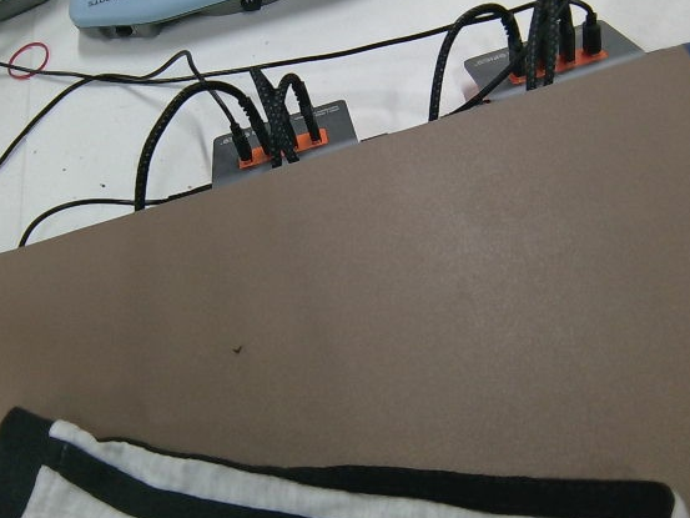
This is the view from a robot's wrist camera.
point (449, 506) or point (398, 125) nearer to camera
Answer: Point (449, 506) is nearer the lens.
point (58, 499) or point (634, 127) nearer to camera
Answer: Point (58, 499) is nearer the lens.
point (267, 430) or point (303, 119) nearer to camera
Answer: Point (267, 430) is nearer the lens.
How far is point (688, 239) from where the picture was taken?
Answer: 21.4cm or so.
